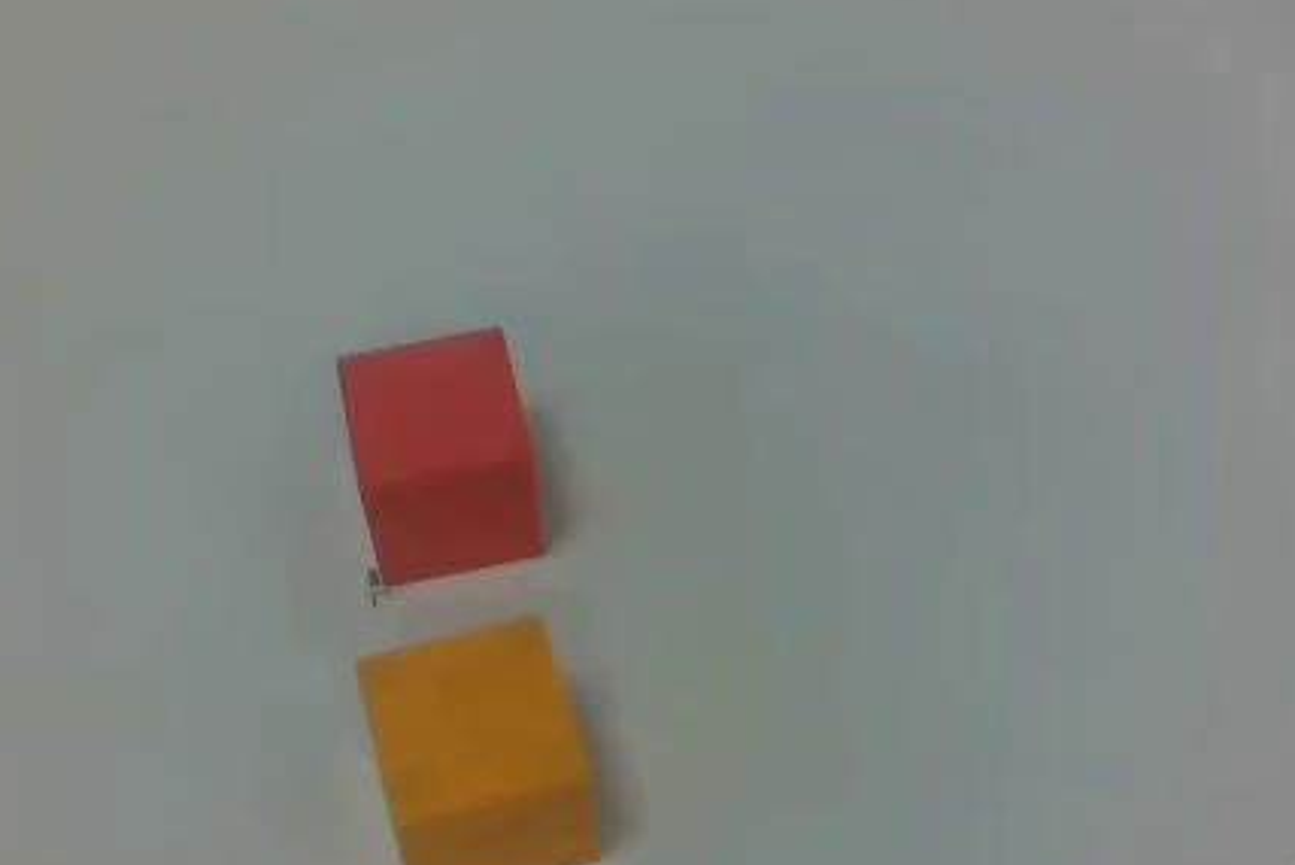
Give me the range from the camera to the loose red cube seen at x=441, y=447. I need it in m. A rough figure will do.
0.42 m
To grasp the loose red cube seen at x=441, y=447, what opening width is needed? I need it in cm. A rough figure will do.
4 cm
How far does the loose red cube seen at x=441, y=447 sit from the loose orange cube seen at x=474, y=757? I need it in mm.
79 mm
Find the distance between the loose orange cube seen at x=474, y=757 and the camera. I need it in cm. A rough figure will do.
37 cm
